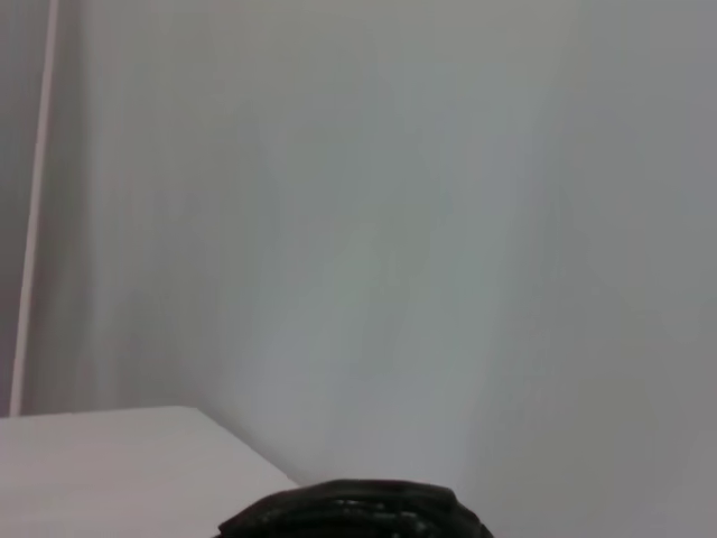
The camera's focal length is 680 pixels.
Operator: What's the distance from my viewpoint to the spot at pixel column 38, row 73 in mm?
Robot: The spot at pixel column 38, row 73 sits about 1405 millimeters away.
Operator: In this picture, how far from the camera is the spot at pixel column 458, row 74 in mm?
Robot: It's roughly 542 millimeters from the lens.
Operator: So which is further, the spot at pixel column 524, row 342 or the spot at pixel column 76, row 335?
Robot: I think the spot at pixel column 76, row 335.
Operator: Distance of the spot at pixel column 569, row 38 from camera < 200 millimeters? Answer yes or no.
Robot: no
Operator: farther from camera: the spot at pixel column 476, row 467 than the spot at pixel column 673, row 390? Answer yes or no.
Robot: yes
